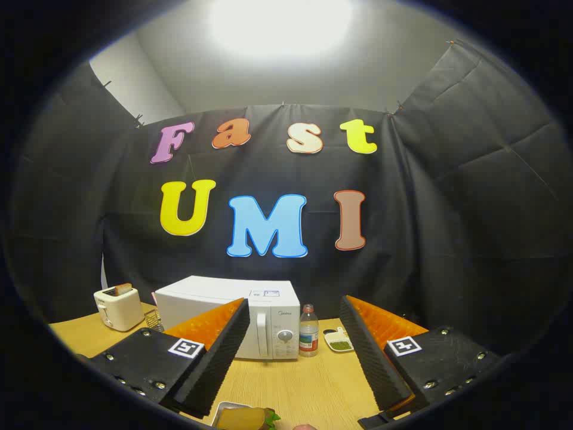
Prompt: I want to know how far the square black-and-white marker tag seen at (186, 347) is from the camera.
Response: 6.0 cm

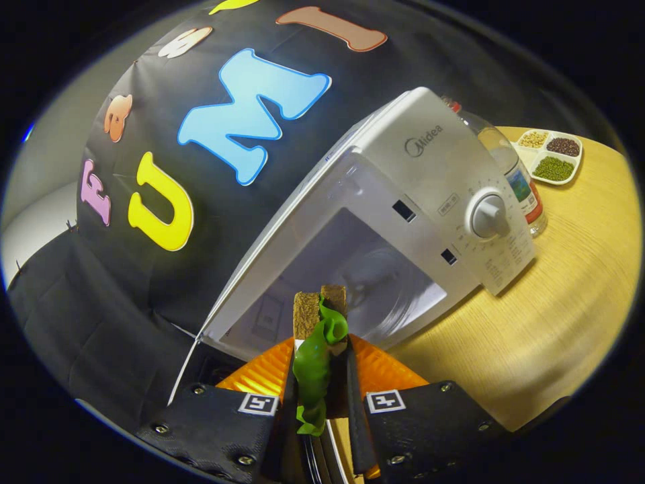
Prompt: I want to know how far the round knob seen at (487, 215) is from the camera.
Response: 12.7 cm

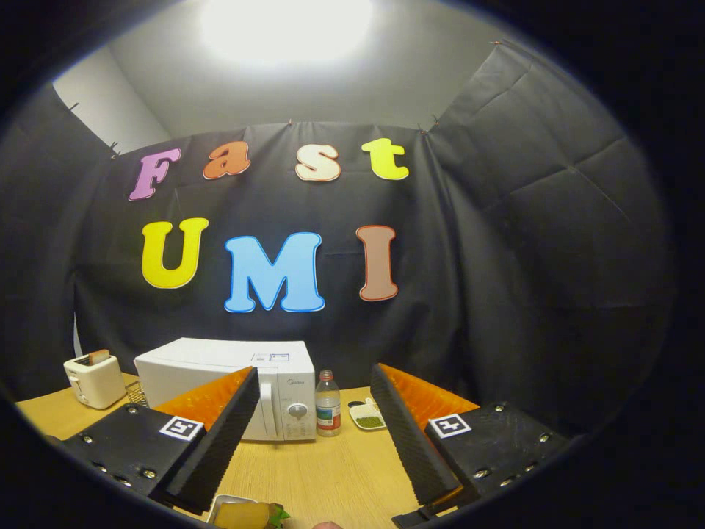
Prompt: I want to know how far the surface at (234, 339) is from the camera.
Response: 71.2 cm

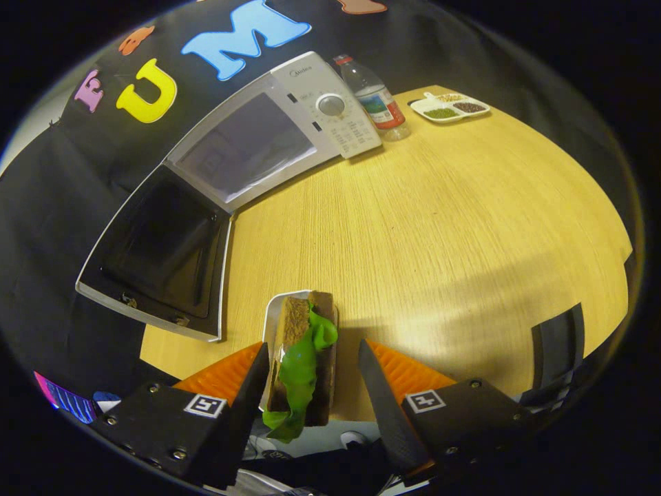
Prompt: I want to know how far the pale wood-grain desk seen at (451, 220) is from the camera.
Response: 22.4 cm

